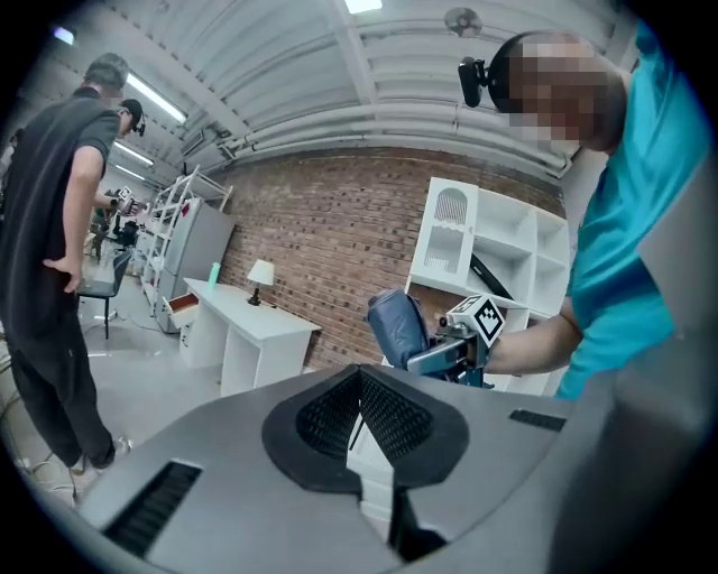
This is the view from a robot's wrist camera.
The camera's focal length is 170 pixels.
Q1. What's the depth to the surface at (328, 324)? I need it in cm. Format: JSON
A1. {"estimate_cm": 129.9}

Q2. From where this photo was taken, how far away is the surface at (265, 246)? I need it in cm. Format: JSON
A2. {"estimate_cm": 160.4}

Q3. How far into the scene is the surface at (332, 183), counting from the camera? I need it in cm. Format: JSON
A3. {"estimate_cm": 149.3}

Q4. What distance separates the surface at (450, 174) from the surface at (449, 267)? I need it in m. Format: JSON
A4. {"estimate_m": 0.974}

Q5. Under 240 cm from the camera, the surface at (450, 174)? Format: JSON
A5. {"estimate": true}

